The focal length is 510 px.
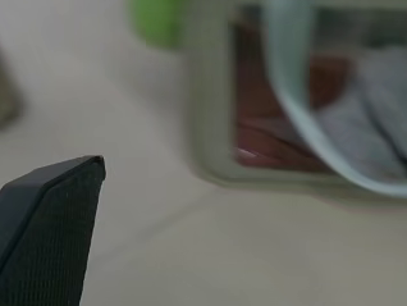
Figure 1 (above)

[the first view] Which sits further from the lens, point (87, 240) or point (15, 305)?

point (87, 240)

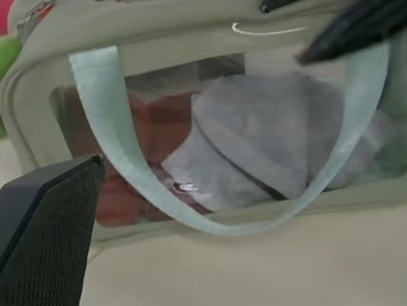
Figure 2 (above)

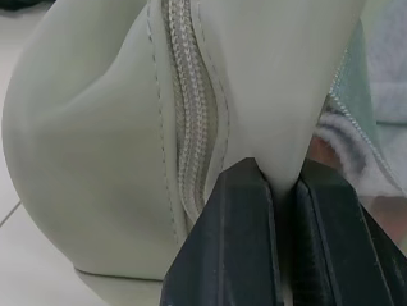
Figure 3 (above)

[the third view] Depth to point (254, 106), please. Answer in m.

roughly 0.088 m

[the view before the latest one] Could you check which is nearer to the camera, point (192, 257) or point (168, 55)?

point (168, 55)

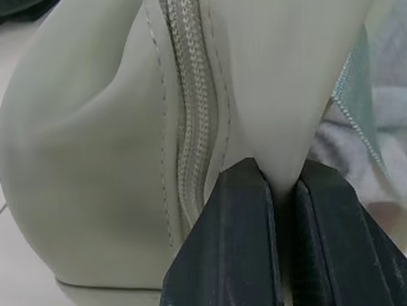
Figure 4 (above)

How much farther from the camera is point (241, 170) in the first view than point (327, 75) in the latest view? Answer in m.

0.227 m

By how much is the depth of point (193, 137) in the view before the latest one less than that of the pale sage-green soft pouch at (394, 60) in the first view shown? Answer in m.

0.181 m

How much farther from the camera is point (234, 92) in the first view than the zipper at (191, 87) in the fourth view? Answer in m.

0.170 m

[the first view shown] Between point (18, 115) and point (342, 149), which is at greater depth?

point (18, 115)

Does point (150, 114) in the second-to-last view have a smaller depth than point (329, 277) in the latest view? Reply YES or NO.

NO

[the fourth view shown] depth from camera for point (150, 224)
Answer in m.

roughly 0.127 m

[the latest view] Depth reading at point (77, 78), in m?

roughly 0.119 m

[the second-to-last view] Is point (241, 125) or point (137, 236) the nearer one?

point (241, 125)

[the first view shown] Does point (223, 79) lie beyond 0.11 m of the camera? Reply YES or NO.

YES

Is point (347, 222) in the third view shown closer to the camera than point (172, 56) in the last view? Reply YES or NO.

YES

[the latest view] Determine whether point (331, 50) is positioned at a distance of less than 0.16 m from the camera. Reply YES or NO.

YES

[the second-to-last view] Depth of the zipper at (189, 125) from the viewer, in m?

roughly 0.106 m

